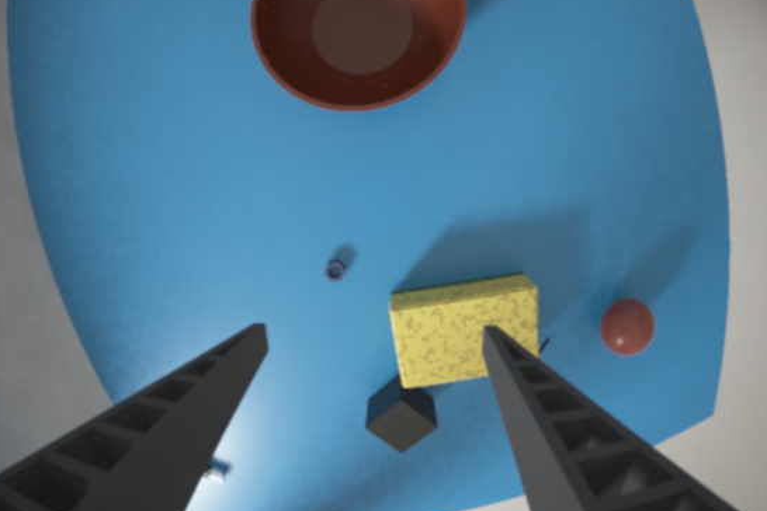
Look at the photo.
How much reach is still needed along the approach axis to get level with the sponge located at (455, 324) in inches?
4.6 inches
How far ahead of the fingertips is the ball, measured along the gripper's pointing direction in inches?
4.5 inches
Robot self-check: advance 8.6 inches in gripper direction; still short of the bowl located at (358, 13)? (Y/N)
N
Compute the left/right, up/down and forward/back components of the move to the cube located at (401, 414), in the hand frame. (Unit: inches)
0.3 inches right, 4.5 inches down and 4.5 inches forward
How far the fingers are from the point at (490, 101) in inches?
7.2 inches
